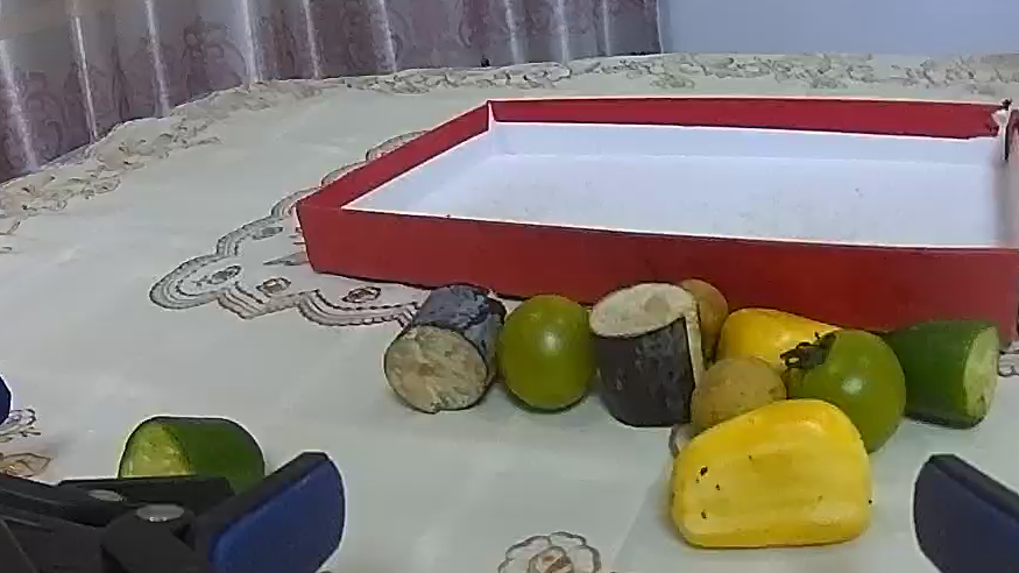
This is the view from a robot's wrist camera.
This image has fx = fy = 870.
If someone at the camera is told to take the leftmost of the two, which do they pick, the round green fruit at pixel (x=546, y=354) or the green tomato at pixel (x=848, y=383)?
the round green fruit

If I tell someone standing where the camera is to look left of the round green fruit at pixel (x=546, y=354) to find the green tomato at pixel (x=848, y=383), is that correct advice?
no

